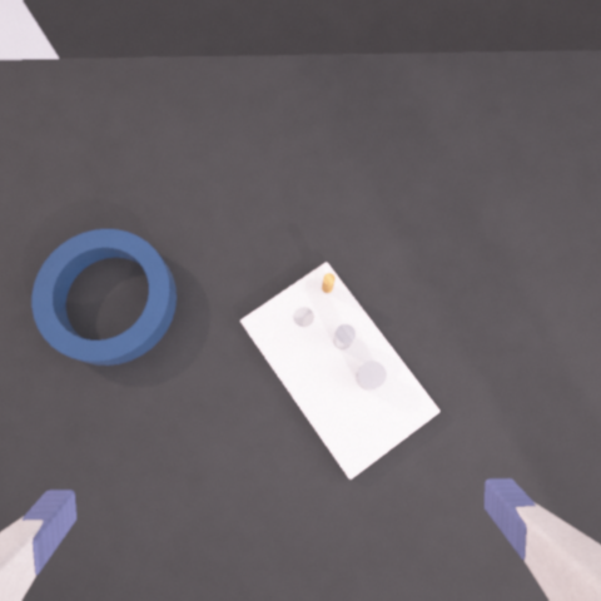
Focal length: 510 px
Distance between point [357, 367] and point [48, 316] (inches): 10 inches
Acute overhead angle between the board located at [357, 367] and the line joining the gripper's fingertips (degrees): 56°
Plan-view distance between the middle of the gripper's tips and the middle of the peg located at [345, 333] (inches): 4 inches
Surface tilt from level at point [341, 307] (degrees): 0°
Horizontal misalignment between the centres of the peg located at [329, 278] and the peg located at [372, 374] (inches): 3 inches
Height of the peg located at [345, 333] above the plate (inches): 1 inch
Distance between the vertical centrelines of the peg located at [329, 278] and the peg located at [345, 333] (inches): 2 inches
